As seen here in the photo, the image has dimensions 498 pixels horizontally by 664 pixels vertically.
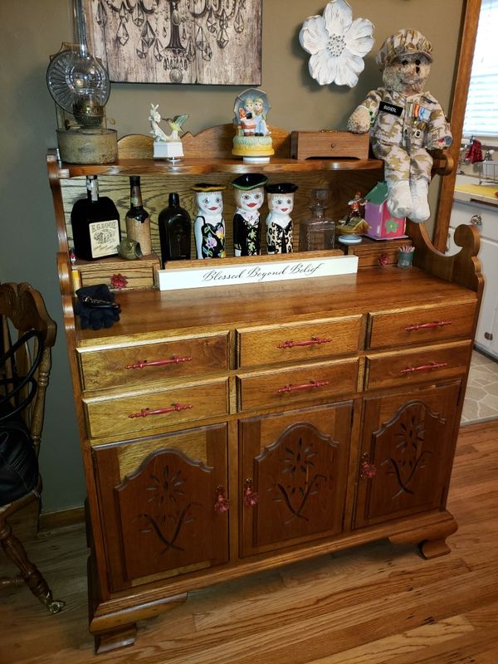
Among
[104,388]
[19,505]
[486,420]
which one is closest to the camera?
[104,388]

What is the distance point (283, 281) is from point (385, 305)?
1.11ft

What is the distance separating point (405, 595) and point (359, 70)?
1798mm

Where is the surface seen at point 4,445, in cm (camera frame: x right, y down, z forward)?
(-72, 33, 156)

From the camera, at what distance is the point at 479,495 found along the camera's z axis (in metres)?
2.30

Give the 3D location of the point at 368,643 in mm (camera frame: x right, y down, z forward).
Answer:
(375, 982, 1680)

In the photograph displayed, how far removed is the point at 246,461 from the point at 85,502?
869mm

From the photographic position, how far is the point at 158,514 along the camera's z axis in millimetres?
1575

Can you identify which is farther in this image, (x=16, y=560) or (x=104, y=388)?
(x=16, y=560)

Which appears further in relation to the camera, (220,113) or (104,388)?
(220,113)

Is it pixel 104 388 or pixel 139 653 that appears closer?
pixel 104 388

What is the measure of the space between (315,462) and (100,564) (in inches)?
28.3

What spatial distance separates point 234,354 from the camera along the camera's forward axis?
58.3 inches

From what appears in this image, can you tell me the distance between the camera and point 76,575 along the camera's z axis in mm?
1925

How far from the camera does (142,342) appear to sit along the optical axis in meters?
1.37

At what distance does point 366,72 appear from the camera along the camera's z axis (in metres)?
1.85

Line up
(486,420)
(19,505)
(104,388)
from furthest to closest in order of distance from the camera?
1. (486,420)
2. (19,505)
3. (104,388)

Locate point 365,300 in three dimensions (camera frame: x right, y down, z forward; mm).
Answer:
(352, -97, 1609)

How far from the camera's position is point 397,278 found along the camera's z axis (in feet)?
5.92

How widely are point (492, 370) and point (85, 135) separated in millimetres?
2888

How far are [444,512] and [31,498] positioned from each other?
145 cm

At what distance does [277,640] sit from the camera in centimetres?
169

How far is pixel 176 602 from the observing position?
5.48 feet
